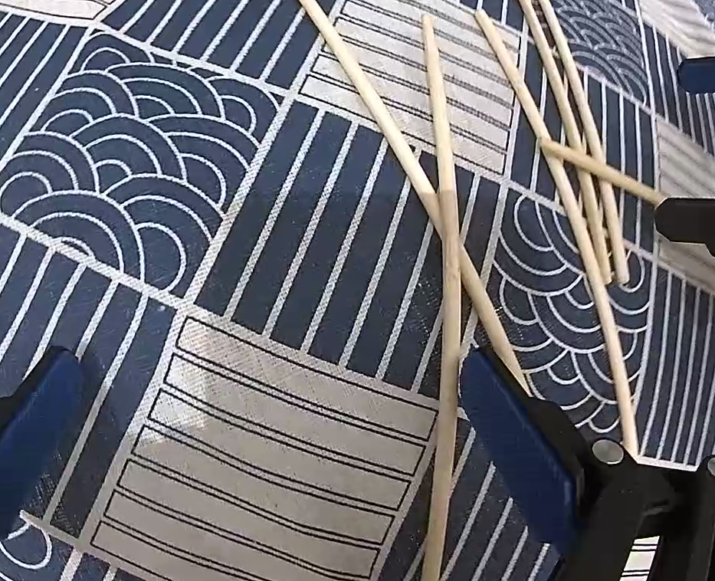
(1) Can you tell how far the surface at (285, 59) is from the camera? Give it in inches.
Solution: 5.5 in
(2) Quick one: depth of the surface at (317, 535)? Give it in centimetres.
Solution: 11.2 cm
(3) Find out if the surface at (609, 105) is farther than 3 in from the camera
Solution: yes
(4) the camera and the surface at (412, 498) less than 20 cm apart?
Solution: yes
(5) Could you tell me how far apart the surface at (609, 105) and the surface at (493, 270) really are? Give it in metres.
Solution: 0.103 m
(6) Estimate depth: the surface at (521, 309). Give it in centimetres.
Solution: 14.0 cm
